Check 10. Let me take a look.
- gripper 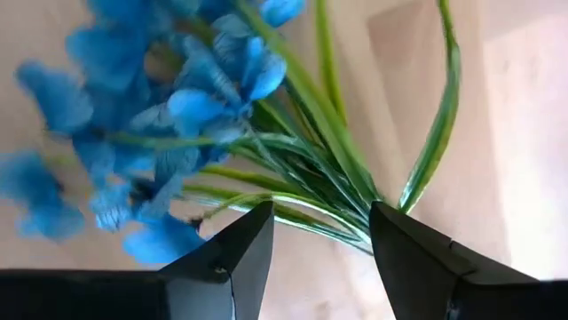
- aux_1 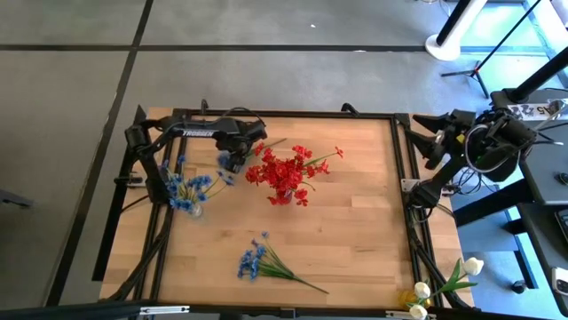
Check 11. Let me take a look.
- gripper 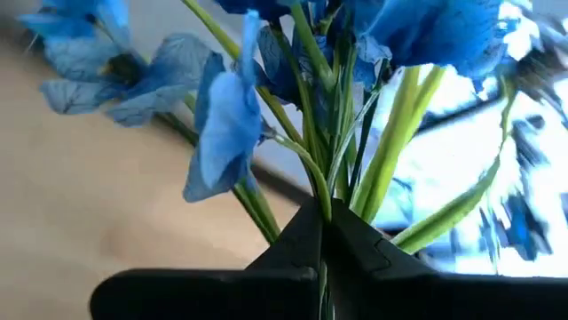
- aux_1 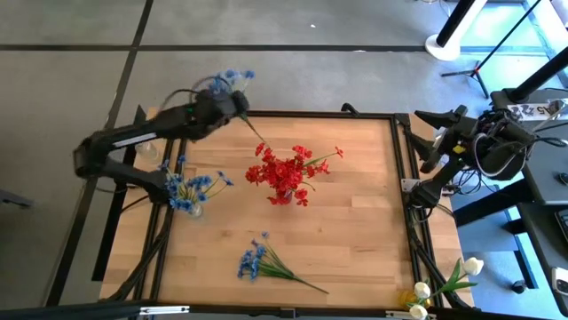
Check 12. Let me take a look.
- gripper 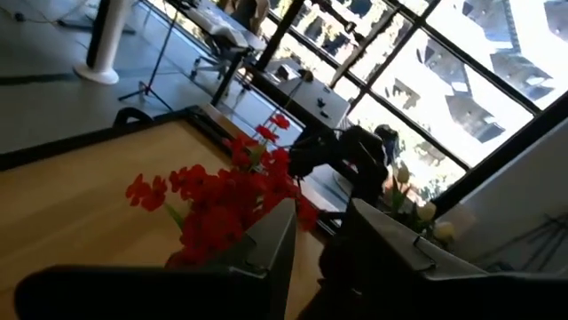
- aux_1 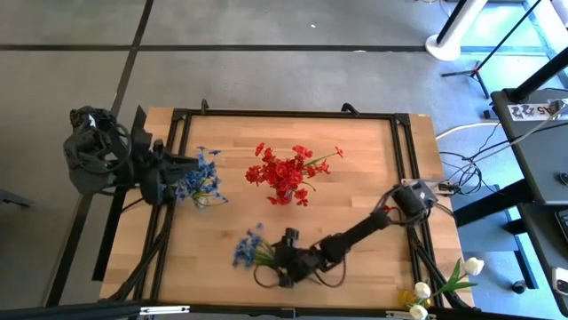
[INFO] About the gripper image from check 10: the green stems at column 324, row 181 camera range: 12.6 cm
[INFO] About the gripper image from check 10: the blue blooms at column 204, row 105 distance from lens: 10.0 cm
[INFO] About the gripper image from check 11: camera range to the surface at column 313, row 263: 6.2 cm
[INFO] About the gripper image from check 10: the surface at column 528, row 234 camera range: 15.9 cm
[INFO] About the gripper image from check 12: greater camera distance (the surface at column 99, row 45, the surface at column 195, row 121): The surface at column 99, row 45
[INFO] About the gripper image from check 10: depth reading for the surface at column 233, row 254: 6.5 cm
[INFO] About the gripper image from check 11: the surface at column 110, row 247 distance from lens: 26.7 cm
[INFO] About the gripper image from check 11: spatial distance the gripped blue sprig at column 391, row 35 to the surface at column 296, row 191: 32.4 cm
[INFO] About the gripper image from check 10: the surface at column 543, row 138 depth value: 14.1 cm
